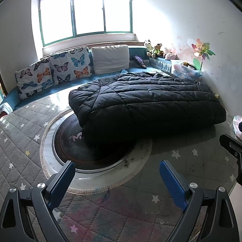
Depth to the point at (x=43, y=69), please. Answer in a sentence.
It's about 117 cm away.
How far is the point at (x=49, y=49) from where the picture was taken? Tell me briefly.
Around 157 cm.
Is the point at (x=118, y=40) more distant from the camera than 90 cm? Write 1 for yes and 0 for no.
1
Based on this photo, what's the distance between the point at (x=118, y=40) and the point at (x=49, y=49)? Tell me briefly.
approx 146 cm
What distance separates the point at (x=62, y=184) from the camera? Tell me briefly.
Approximately 7 cm.
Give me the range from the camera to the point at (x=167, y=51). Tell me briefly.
About 162 cm from the camera.
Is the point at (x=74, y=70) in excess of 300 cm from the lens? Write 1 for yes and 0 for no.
0
